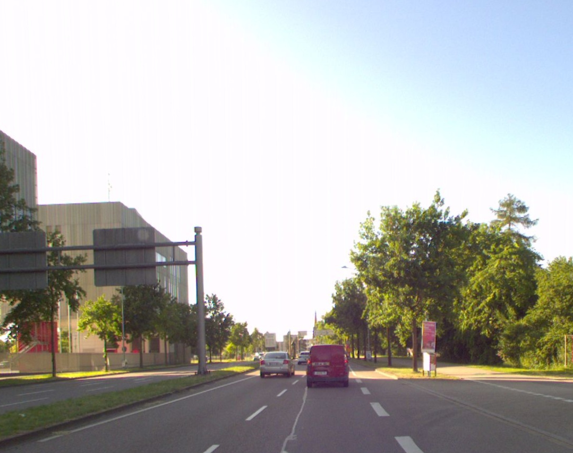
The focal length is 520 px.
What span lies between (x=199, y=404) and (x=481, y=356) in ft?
98.3

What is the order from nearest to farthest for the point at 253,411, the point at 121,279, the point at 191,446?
the point at 191,446 < the point at 253,411 < the point at 121,279

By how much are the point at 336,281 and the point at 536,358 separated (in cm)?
5150

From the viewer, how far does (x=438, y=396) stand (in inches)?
609

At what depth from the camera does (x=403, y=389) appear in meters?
18.3

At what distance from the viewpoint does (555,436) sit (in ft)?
26.2

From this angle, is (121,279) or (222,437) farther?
(121,279)

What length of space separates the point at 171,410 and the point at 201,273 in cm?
1446

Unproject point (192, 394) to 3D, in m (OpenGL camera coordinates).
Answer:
(-3.34, -5.83, -17.74)

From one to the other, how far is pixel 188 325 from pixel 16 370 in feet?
106

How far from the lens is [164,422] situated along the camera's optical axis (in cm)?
1063

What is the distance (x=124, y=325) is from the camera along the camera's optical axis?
58.1 meters

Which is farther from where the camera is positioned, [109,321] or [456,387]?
[109,321]

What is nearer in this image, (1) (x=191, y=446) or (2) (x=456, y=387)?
(1) (x=191, y=446)

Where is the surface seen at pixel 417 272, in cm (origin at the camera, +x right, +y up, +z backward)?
(679, -234, -2636)

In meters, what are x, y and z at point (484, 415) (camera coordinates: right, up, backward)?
(4.54, -4.18, -10.94)

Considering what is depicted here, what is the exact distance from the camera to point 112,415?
12.0m

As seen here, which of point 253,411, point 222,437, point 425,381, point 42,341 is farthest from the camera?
point 42,341

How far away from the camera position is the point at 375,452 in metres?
7.08

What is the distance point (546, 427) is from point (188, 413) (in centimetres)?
825

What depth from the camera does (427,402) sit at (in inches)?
532

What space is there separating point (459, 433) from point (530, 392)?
8452mm

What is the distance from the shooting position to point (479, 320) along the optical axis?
40.2 metres
